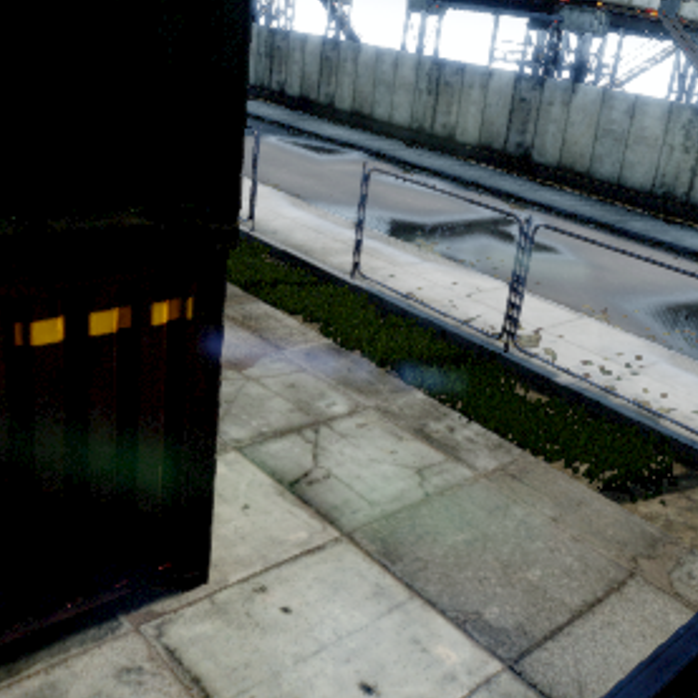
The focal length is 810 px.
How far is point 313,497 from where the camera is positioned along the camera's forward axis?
8.44 metres

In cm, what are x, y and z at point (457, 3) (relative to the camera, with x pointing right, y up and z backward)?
(485, 1544, -3466)

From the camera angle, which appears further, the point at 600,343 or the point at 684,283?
the point at 684,283

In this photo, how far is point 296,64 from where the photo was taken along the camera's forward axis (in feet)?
120

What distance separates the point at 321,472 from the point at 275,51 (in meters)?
32.6

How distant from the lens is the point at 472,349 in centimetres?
1290

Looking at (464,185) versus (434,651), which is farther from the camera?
(464,185)

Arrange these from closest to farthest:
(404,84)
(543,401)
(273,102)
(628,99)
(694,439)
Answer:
(694,439)
(543,401)
(628,99)
(404,84)
(273,102)

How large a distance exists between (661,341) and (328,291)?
613cm

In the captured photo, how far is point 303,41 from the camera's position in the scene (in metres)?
35.7

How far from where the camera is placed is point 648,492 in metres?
9.43

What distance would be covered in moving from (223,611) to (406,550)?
6.02ft

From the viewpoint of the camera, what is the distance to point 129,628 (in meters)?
6.60

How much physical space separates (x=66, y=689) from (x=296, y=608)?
1.80m

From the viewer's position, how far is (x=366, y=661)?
6458mm

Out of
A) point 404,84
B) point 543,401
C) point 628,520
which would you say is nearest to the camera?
point 628,520

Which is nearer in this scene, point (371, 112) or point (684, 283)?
point (684, 283)

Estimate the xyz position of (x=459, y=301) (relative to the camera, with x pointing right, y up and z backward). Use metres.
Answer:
(2.06, 0.92, -14.60)

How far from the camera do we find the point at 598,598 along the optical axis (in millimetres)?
7342

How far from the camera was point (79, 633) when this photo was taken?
21.4 feet

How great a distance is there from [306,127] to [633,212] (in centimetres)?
1431

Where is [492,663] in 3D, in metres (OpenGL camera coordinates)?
(1.17, -2.49, -6.52)

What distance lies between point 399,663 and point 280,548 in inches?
66.8
